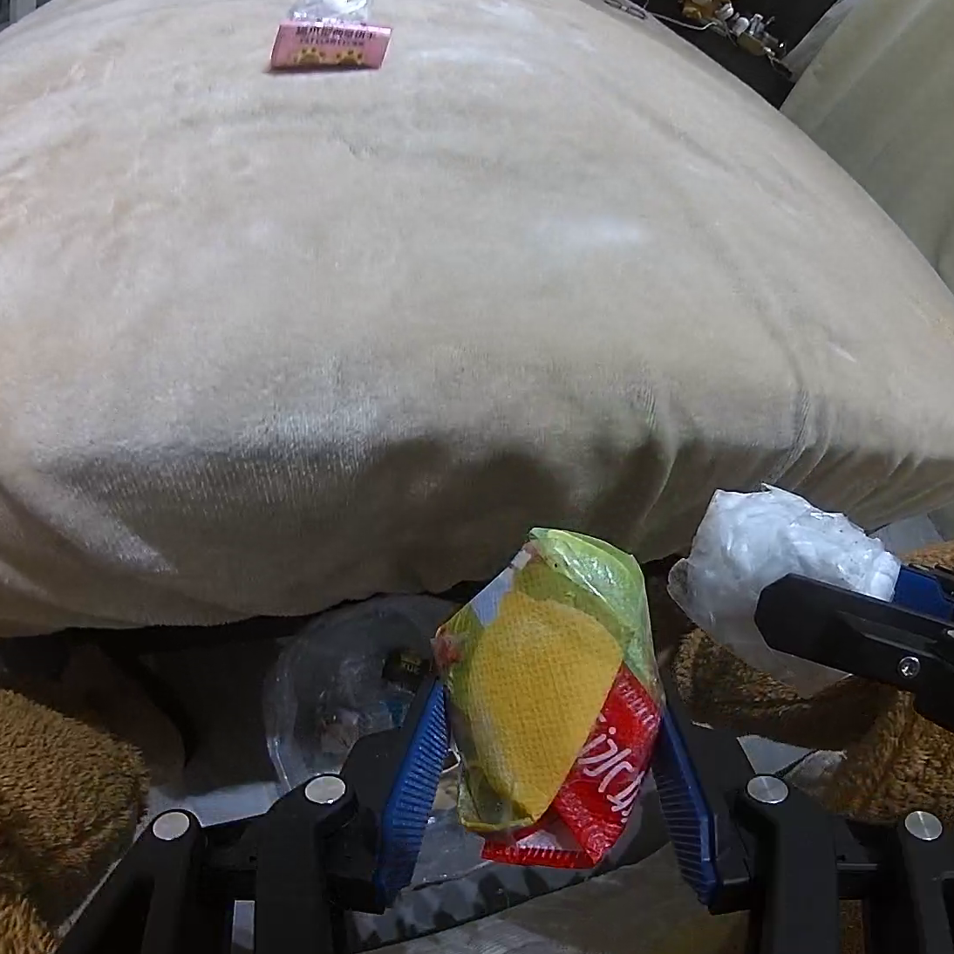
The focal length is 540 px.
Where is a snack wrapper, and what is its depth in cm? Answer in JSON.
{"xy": [545, 662], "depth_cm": 9.9}
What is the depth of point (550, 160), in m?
0.217
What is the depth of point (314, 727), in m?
0.461
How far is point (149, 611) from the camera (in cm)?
18.8
